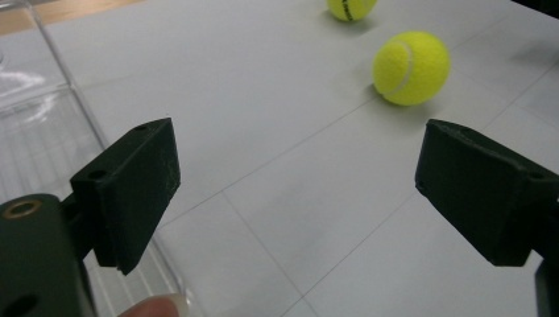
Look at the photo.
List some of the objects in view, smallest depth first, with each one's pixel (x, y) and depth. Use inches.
1. clear plastic tray: [48, 134], 9.2 in
2. yellow tennis ball: [410, 68], 9.5 in

